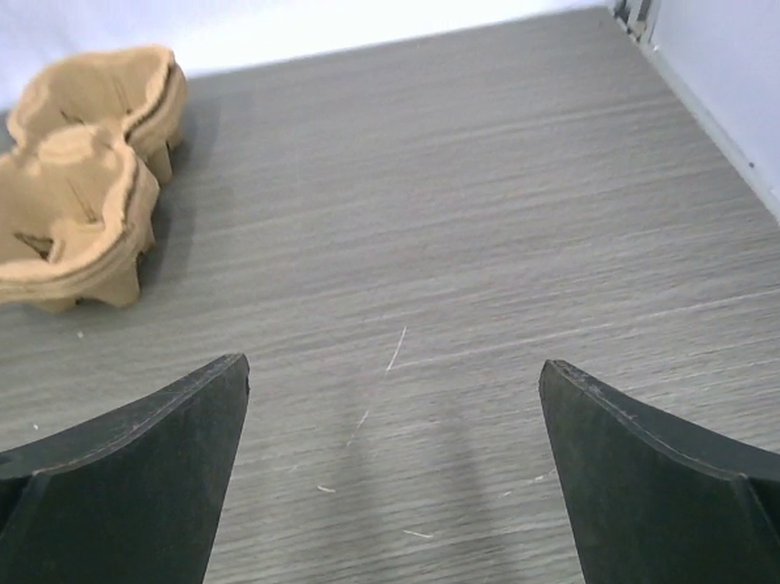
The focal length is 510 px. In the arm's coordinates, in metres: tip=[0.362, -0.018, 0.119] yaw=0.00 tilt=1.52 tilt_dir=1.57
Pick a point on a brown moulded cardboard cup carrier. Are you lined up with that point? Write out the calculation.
Brown moulded cardboard cup carrier: at (68, 201)
Spot straight below the gripper: (417, 491)
Offset right in the picture ≈ -0.213 m
Offset up in the picture ≈ 0.171 m
Picture right, in the arm's axes = (cos(yaw), sin(yaw)) = (cos(0.00), sin(0.00)) = (1.000, 0.000)
Picture up, in the arm's axes = (-sin(yaw), cos(yaw)) = (0.000, 1.000)
Move = offset right * picture right + offset up * picture up = -0.213 * (1.000, 0.000) + 0.171 * (0.000, 1.000) = (-0.213, 0.171) m
New position = tip + move = (0.362, -0.018) + (-0.213, 0.171) = (0.149, 0.153) m
Distance to move = sqrt((-0.213)^2 + 0.171^2) = 0.273 m
Lined up (within 0.02 m)? 0.273 >= 0.02, so no
